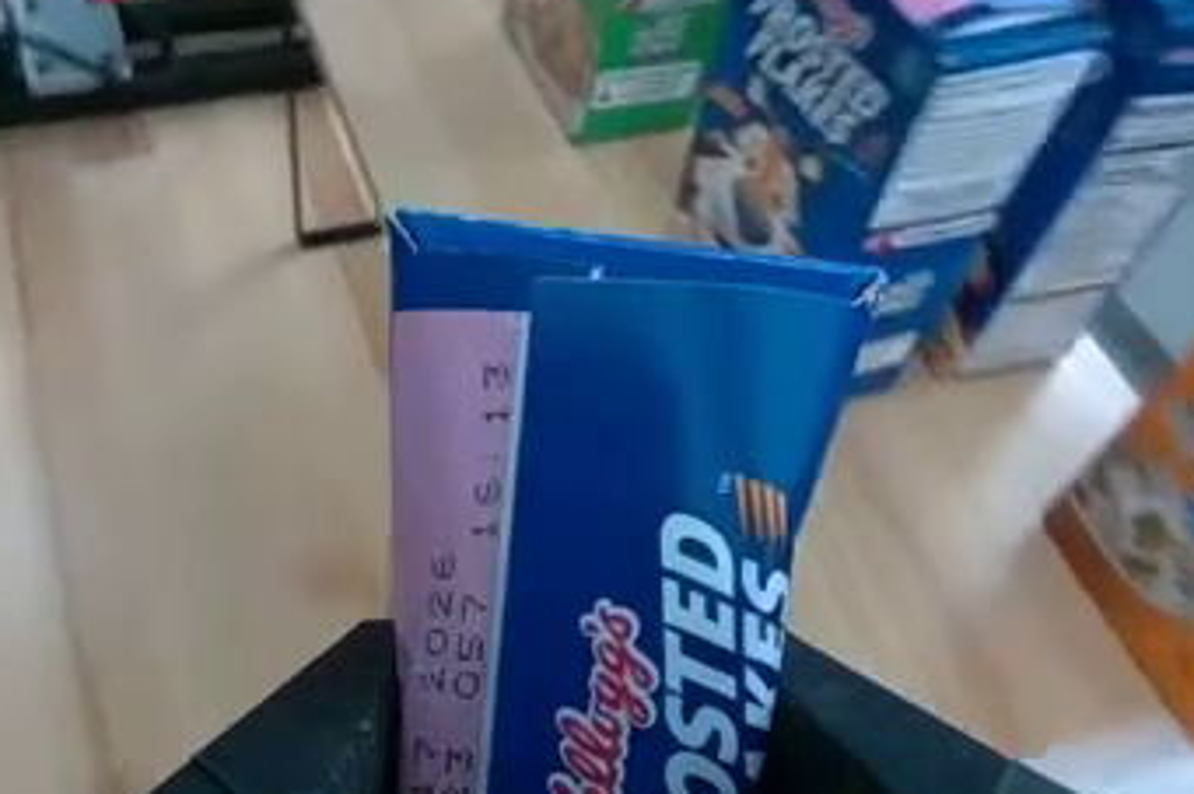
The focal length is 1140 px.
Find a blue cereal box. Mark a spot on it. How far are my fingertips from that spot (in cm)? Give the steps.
Where the fingertips would meet: at (593, 684), depth ≈ 10.9 cm
Blue cereal box: at (912, 40), depth ≈ 22.5 cm
Forward = object depth - fingertip depth = 22.5 - 10.9 = 11.6 cm
Right of the fingertips ≈ 7.5 cm
Down from the fingertips ≈ -10.8 cm
Total distance = sqrt(forward^2 + right^2 + down^2) = sqrt(11.6^2 + 7.5^2 + (-10.8)^2) = 17.5 cm
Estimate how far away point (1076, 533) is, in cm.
29.4
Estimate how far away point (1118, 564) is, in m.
0.283
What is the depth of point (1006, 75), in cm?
22.8
